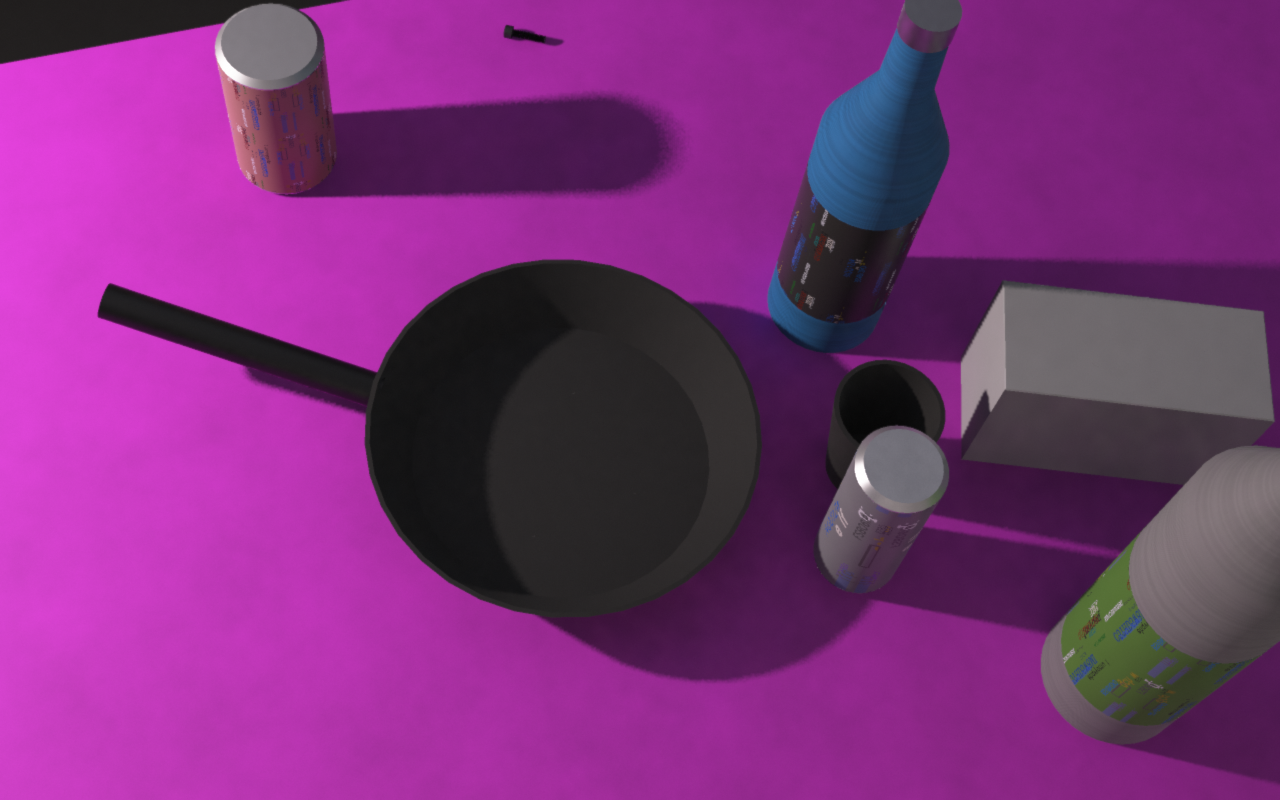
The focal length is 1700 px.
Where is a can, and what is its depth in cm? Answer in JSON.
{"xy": [277, 97], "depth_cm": 103.9}
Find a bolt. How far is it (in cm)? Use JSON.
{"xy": [522, 34], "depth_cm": 120.7}
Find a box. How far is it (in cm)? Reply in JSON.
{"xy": [1112, 383], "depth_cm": 101.3}
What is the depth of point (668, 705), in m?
1.003
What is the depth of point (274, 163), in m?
1.101
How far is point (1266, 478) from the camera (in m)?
0.793
